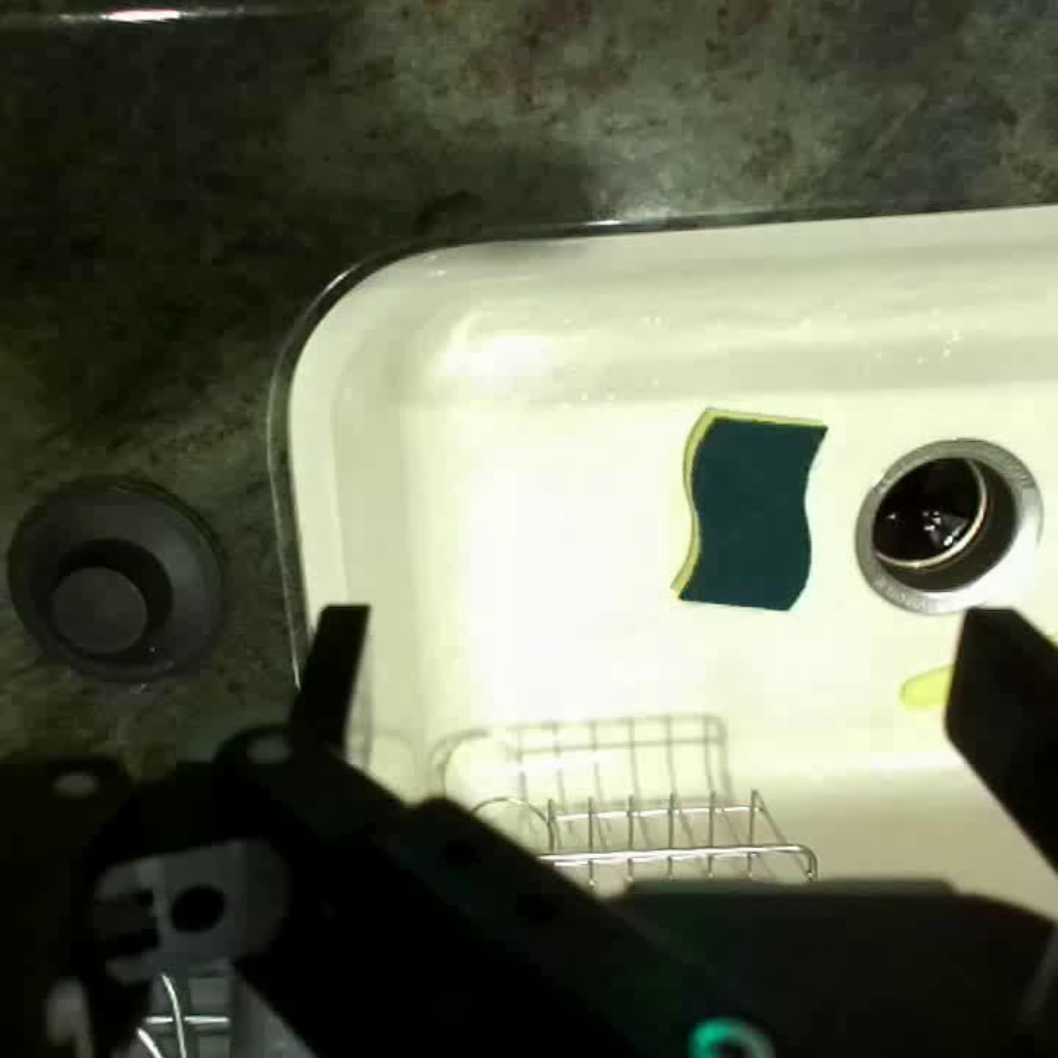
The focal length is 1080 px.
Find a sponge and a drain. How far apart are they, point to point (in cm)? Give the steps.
Sponge: pixel (750, 450), depth ≈ 63.2 cm
Drain: pixel (952, 504), depth ≈ 66.1 cm
Gap across the image ≈ 13.6 cm
Depth gap = 66.1 - 63.2 = 2.9 cm
Distance = √(gap across the image² + depth gap²) = √(13.6² + 2.9²) = 13.9 cm
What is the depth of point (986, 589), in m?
0.66
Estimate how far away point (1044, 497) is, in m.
0.64
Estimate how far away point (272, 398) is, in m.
0.41
